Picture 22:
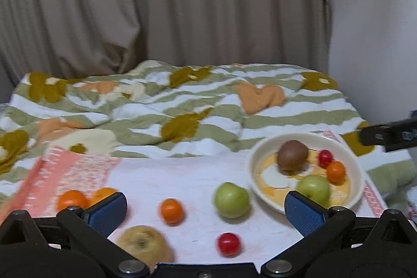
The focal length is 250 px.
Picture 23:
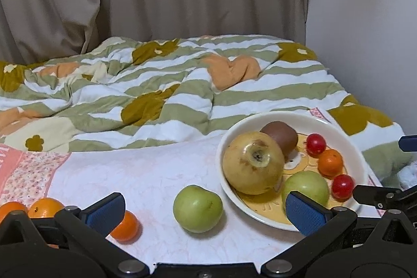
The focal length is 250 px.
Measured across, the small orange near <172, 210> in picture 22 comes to 0.036 m.
